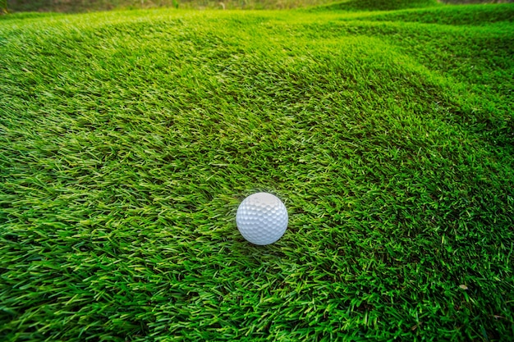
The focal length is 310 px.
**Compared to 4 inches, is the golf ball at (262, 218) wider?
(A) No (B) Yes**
A

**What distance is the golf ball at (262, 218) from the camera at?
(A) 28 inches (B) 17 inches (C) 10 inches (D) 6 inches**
C

